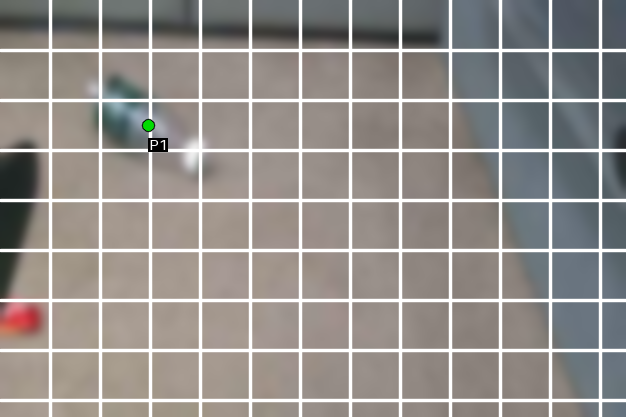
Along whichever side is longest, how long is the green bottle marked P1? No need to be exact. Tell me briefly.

181 millimeters, roughly.

